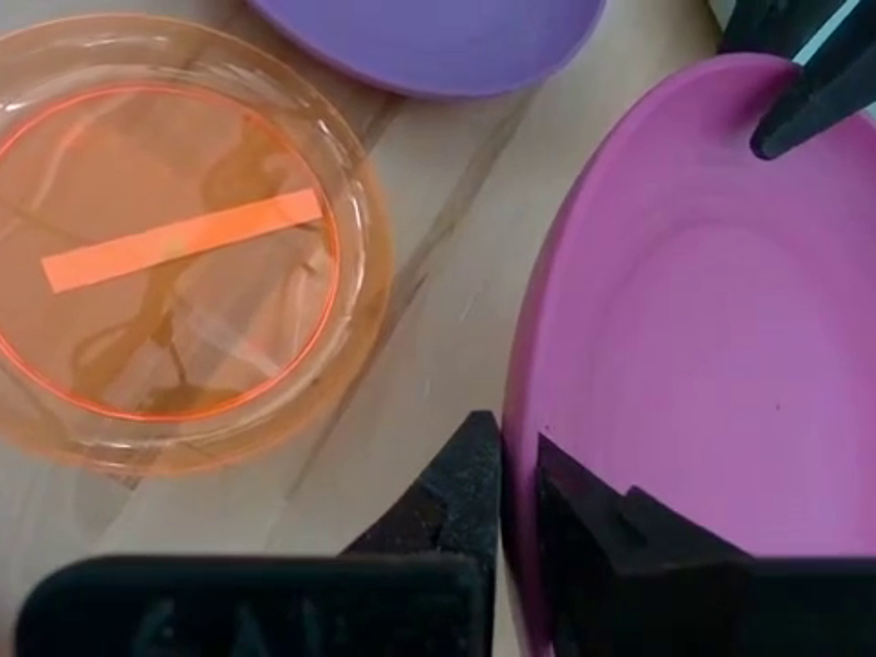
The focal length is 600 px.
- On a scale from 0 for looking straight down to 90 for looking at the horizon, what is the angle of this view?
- 24°
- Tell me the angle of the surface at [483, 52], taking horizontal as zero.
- 25°
